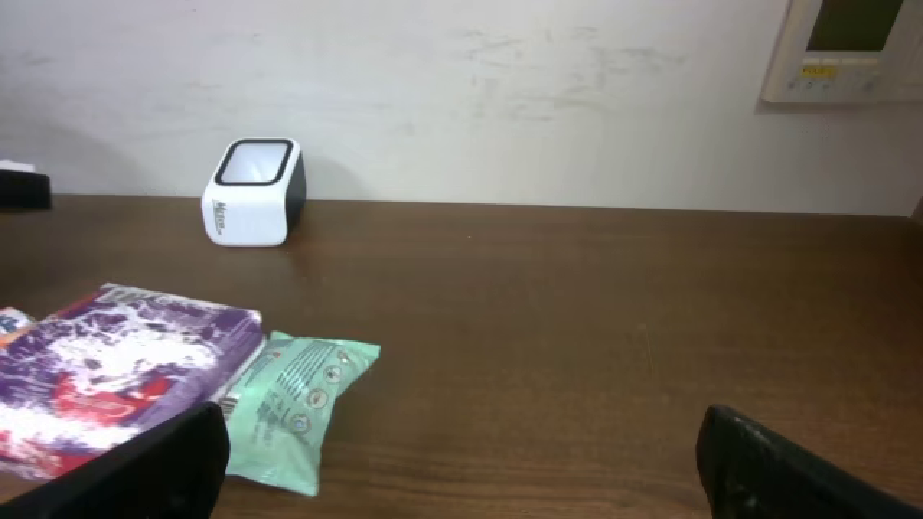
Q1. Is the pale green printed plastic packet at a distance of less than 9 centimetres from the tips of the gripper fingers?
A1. no

